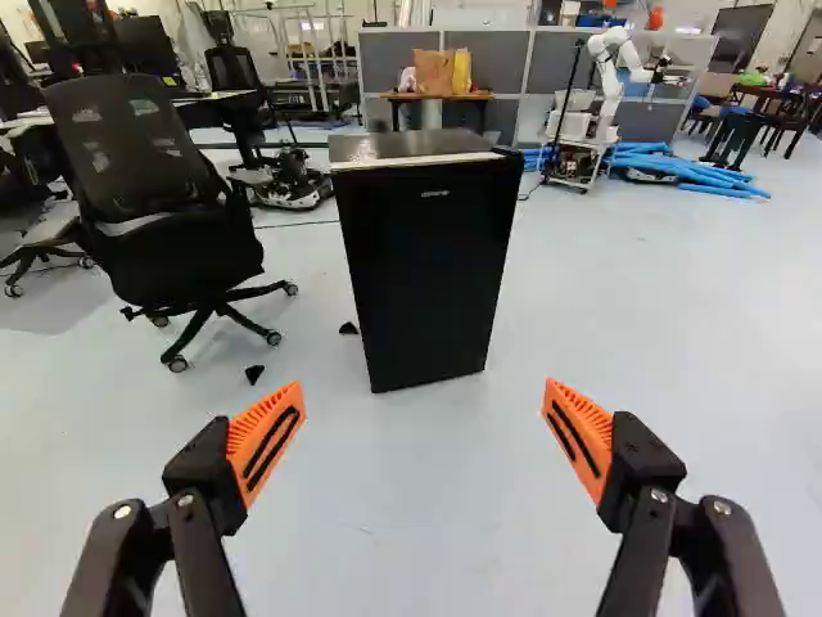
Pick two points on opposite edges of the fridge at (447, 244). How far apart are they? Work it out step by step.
True size: about 44.7 cm
Opposite edges: (347, 262), (509, 234)
Apparent size = sqrt((509 - 347)^2 + (262 - 234)^2) = 164 px
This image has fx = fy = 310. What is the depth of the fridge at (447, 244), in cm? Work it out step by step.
Distance from the camera = focal length * true size / apparent size = 310 * 44.7 / 164 = 84.5 cm
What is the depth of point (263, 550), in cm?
79.2
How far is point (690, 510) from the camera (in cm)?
10.3
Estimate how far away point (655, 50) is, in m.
2.778
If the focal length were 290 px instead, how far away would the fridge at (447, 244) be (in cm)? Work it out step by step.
Distance from the camera = focal length * true size / apparent size = 290 * 44.7 / 164 = 79.0 cm
